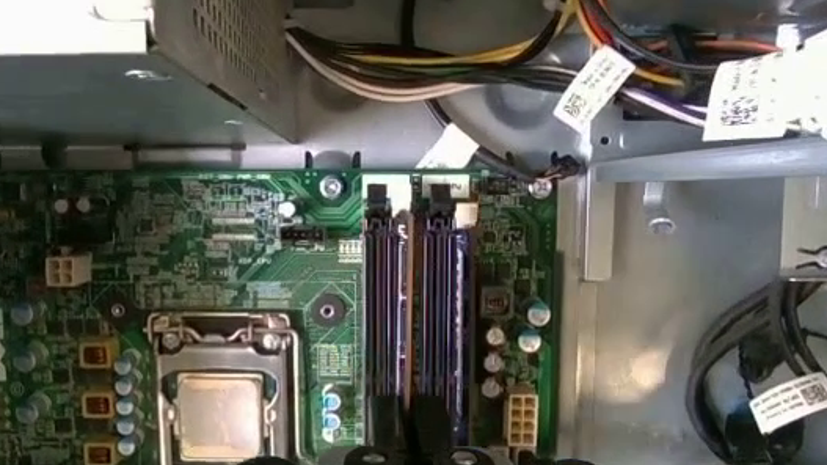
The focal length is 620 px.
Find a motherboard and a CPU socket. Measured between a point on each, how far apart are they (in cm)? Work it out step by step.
Motherboard: pixel (85, 340), depth ≈ 21.9 cm
CPU socket: pixel (228, 366), depth ≈ 21.8 cm
Difference in the image plane ≈ 5.2 cm
Depth difference = 21.9 − 21.8 = 0.1 cm
Straight-line distance = √(difference in the image plane² + depth difference²) = √(5.2² + 0.1²) = 5.2 cm
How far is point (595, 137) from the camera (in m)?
0.218
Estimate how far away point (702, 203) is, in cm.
23.2
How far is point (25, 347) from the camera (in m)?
0.222
